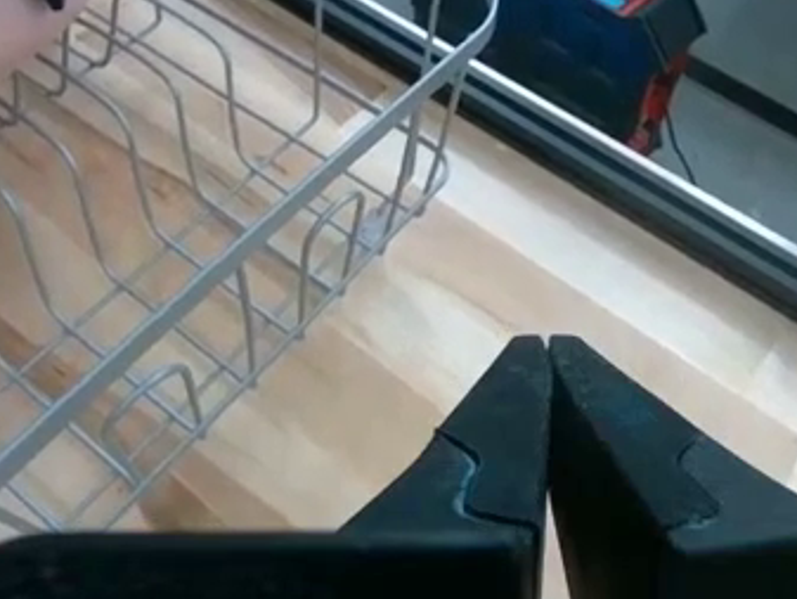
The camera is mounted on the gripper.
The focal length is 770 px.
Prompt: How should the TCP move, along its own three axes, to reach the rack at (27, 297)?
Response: 22.0 centimeters to the left; 9.1 centimeters down; 21.5 centimeters forward

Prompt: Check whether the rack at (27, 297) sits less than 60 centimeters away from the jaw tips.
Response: yes

